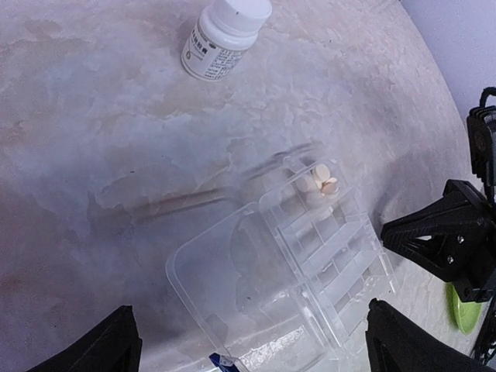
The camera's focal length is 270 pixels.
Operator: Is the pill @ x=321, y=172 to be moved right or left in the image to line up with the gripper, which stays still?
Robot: left
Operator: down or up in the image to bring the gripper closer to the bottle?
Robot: up
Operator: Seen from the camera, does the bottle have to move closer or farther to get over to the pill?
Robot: farther
